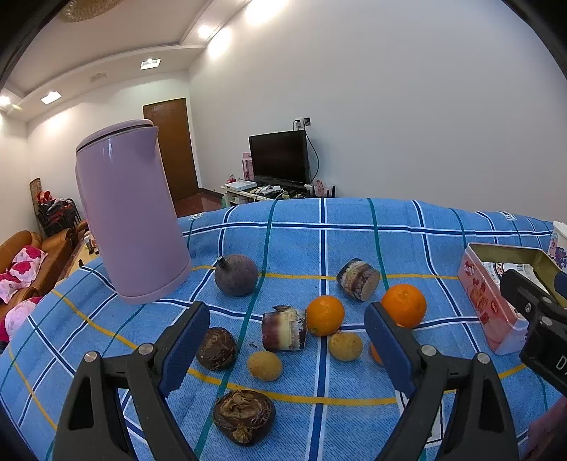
Suppose the lens is sharp at the distance of the purple fig-like fruit at (235, 271). Is the round dark-brown fruit at (217, 349) blurry from being behind the focus or in front of the focus? -> In front of the focus.
A person stands in front of the camera, facing it. Which of their hands, right or left, is nearer to the lilac kettle? -> Right.
Suppose the lens is sharp at the distance of the purple fig-like fruit at (235, 271). Is the small yellow-brown fruit at (264, 365) blurry from being behind the focus or in front of the focus? -> In front of the focus.
Turn the picture upside down. Is the lilac kettle now to the right or left of the purple fig-like fruit at (235, 271)? -> Right.
